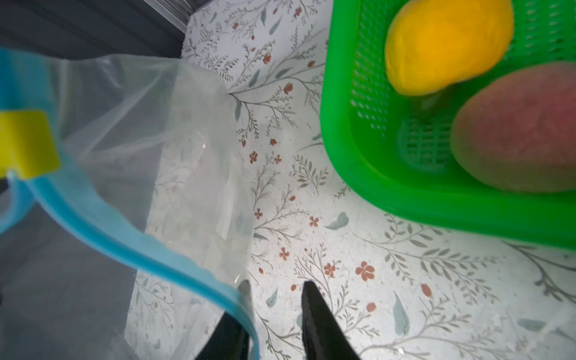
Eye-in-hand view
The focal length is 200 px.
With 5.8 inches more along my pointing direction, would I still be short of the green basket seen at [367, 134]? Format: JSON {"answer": false}
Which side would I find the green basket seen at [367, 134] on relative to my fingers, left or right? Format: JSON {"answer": "right"}
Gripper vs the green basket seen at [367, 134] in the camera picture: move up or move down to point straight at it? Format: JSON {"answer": "up"}
